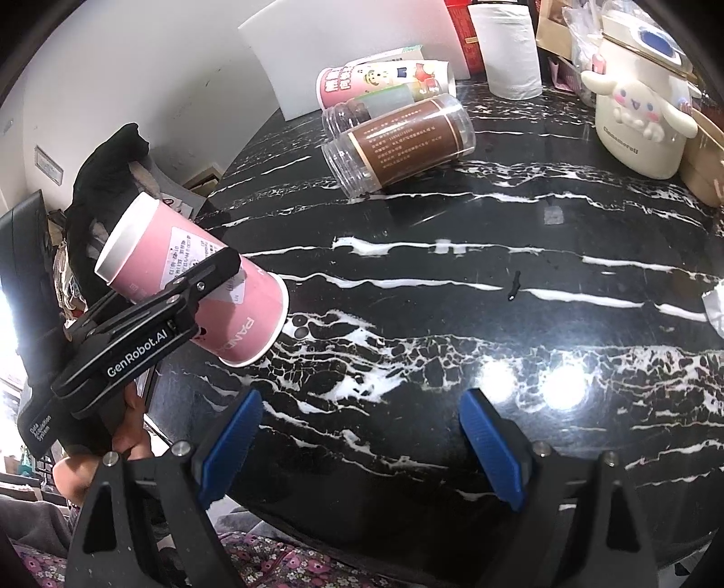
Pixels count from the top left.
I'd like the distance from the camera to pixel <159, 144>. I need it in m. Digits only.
0.734
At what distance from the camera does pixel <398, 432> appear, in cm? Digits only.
14.2
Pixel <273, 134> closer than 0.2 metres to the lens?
No.
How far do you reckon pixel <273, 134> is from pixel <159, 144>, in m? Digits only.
0.776
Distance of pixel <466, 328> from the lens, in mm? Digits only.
151
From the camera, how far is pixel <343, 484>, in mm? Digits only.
139
